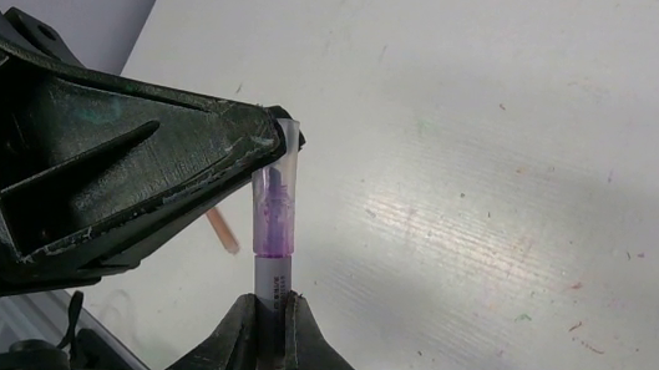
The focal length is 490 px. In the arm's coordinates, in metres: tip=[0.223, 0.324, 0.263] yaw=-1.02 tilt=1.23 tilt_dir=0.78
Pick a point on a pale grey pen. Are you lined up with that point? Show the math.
Pale grey pen: pixel (273, 277)
Where the gripper would land if lowered straight down: (471, 356)
Error right in the picture: about 0.007 m (measured in the arm's xy plane; from this camera angle, the point appears left of the landing spot)
Error up in the picture: about 0.006 m
Picture right, in the arm's axes = (cos(yaw), sin(yaw)) = (cos(-1.02), sin(-1.02)) = (0.523, -0.852)
Picture up, in the arm's axes = (-sin(yaw), cos(yaw)) = (0.852, 0.523)
Move = error right * picture right + error up * picture up = 0.007 * (0.523, -0.852) + 0.006 * (0.852, 0.523) = (0.009, -0.003) m
Goal = tip + move = (0.223, 0.324) + (0.009, -0.003) = (0.232, 0.321) m
Distance to move = sqrt(0.009^2 + (-0.003)^2) = 0.009 m
Lined up (within 0.02 m)? 0.009 < 0.02, so yes
